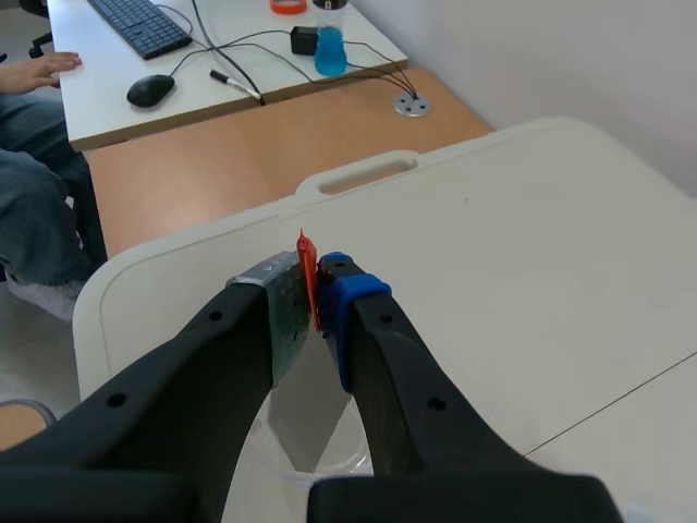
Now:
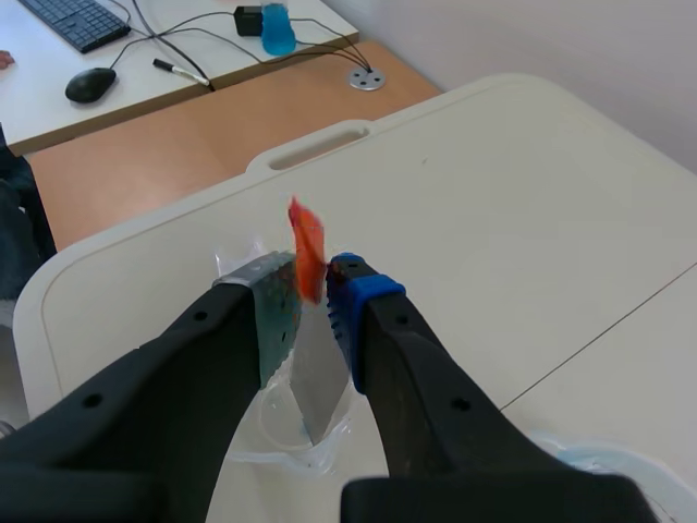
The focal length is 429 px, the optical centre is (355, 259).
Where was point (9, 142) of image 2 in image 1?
[71, 138]
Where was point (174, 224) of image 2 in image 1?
[227, 239]
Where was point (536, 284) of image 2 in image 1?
[571, 333]
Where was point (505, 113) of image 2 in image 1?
[552, 158]
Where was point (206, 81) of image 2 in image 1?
[258, 95]
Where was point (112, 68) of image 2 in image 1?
[171, 75]
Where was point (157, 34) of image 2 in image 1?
[216, 46]
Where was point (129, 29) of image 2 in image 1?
[190, 40]
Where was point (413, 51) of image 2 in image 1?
[460, 82]
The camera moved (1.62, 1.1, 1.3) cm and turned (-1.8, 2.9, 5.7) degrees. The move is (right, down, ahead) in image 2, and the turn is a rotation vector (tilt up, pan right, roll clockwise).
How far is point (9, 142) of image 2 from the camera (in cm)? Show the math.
In image 1: (71, 138)
Lens distortion: too large to triangulate
Depth by eye ≈ 69.0 cm
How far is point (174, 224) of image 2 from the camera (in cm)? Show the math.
In image 1: (227, 239)
Lens distortion: small
Corrected for the turn = (227, 239) rotated by (1.8, -2.9, -5.7) degrees = (201, 239)
Shift in x = 201 - 174 = 27 px
Pixels from centre = 201 - 355 = -154 px
Depth = (focal length × move right - pixels from centre × move ahead) / shift = (429 × 1.62 - (-154) × 1.3) / 27 = (694.98 - (-200.2)) / 27 = 895.18 / 27 = 33.2 cm
